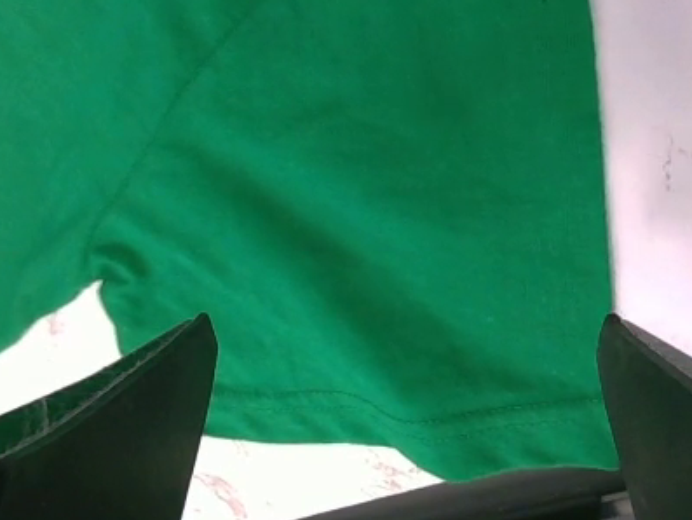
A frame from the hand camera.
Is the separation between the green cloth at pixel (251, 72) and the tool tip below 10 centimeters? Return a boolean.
True
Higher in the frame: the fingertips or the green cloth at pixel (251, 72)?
The green cloth at pixel (251, 72)
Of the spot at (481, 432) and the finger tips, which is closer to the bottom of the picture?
The spot at (481, 432)
